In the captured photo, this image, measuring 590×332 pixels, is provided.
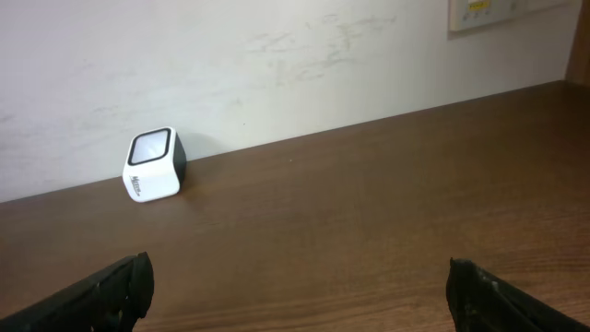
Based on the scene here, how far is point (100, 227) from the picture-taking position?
487mm

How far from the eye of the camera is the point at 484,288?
75 millimetres

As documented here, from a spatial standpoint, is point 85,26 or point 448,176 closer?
point 448,176

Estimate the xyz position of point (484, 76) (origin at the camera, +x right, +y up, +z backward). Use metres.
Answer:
(0.391, 0.181, -0.603)

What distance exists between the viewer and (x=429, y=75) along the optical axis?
1.955 feet

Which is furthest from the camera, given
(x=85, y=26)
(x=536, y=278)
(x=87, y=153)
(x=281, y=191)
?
(x=87, y=153)

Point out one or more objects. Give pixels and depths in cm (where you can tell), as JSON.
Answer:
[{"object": "wall panel", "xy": [489, 12]}, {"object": "scanner", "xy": [155, 164], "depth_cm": 50.6}]

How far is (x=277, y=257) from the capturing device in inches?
13.55

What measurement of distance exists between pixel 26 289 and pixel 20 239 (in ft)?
0.559

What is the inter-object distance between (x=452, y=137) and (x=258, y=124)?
0.362 m

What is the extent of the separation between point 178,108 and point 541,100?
691 millimetres

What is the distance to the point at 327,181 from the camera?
0.463 m

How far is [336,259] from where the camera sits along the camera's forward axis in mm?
323

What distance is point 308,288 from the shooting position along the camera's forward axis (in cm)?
29.8

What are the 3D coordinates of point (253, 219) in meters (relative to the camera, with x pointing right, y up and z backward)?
(-0.053, -0.076, -0.416)

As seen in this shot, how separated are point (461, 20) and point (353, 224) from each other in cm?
45.2

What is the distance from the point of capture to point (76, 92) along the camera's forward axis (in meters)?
0.571

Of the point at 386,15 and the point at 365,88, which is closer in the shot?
the point at 386,15
